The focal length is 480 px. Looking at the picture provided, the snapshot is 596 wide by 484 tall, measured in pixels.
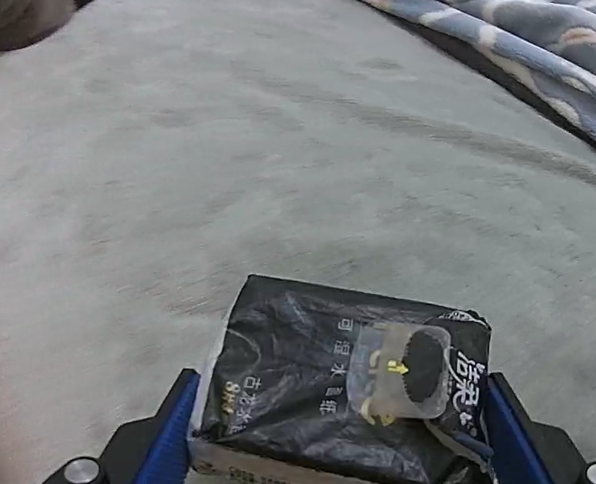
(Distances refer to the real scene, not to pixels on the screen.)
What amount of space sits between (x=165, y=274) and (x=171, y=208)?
46 millimetres

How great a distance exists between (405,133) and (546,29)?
25.5 cm

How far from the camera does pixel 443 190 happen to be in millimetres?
277

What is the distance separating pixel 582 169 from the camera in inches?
12.28

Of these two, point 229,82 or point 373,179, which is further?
point 229,82

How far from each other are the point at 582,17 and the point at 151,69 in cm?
42.8

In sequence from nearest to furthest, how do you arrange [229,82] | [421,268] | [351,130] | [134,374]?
[134,374] → [421,268] → [351,130] → [229,82]

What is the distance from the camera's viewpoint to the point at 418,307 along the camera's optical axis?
0.399 ft

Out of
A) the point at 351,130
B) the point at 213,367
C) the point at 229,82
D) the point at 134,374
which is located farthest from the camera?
the point at 229,82

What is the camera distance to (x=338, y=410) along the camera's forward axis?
0.098 metres

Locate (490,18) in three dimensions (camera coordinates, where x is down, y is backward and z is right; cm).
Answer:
(-25.8, -46.5, 21.4)

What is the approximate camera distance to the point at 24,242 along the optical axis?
228 mm

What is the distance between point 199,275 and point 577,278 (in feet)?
0.653

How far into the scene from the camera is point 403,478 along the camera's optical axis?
8.7 centimetres

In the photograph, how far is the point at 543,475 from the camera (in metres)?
0.070

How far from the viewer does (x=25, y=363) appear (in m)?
0.181

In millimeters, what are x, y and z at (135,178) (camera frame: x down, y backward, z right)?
(-37, -263, -95)

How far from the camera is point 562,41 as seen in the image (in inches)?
15.84

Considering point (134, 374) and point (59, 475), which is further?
point (134, 374)

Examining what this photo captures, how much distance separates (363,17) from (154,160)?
41.4cm

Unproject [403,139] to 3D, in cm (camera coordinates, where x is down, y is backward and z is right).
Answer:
(-7.2, -31.9, 7.3)

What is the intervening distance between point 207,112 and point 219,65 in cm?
9.1

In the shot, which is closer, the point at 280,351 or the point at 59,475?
the point at 59,475
